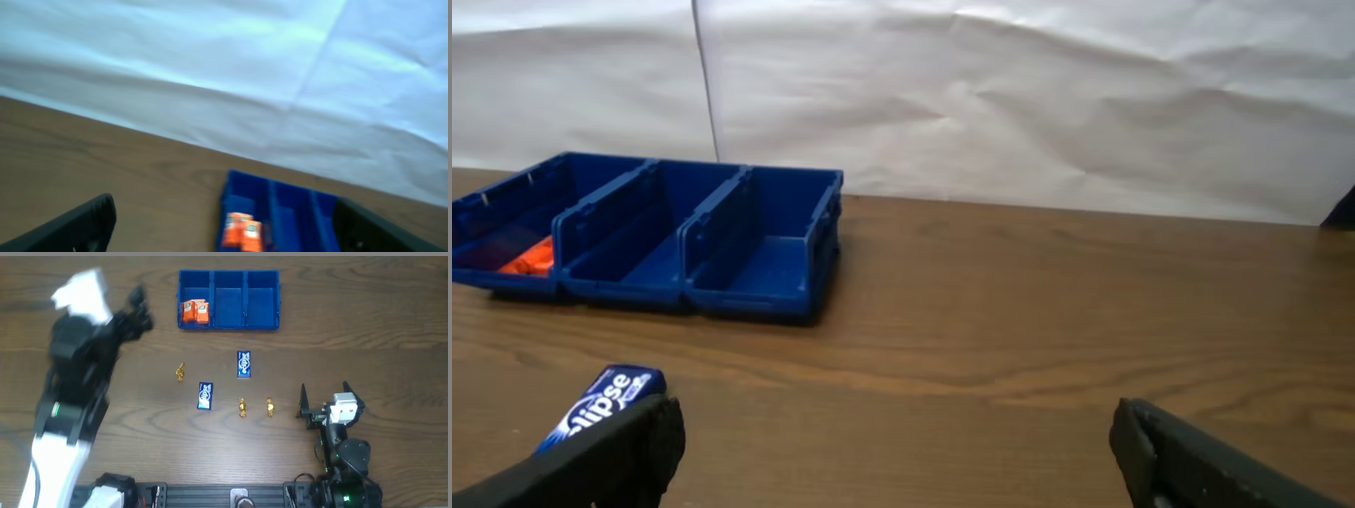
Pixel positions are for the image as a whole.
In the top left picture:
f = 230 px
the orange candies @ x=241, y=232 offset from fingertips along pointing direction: 23.6cm
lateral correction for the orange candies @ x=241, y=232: right
